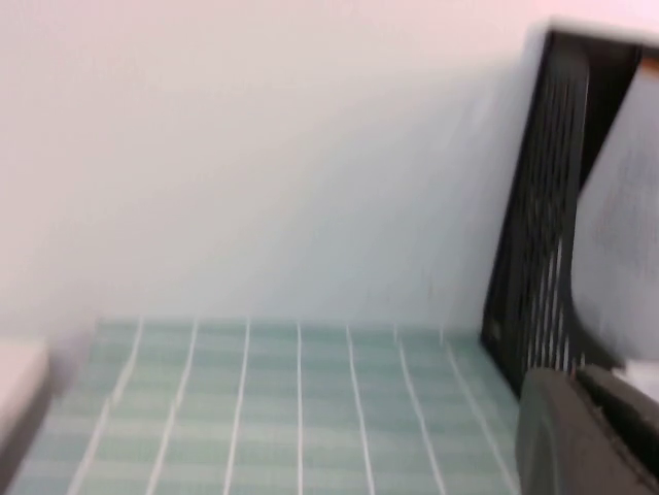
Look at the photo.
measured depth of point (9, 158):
533 mm
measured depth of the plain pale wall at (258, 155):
560 mm
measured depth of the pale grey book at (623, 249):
504 mm
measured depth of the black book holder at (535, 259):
542 mm
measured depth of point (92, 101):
523 mm
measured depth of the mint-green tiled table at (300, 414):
501 mm
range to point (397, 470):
449 mm
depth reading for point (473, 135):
578 mm
